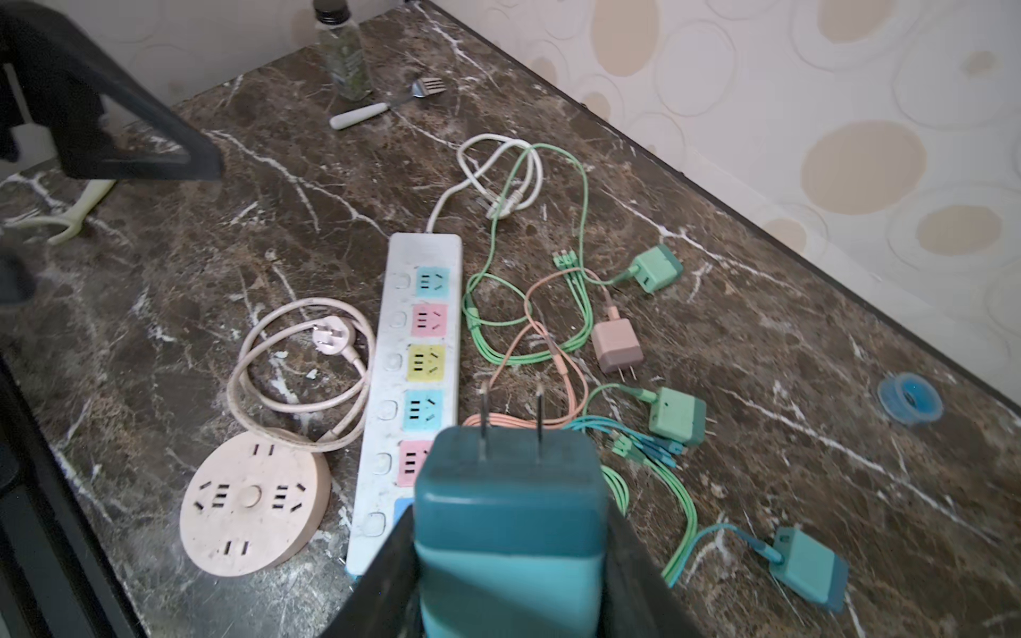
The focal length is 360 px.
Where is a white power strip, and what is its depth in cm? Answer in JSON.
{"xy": [412, 400], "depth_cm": 32.3}
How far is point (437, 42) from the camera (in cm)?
60.5
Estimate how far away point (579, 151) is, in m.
0.52
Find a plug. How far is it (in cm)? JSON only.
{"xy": [657, 269], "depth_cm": 41.0}
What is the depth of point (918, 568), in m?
0.33
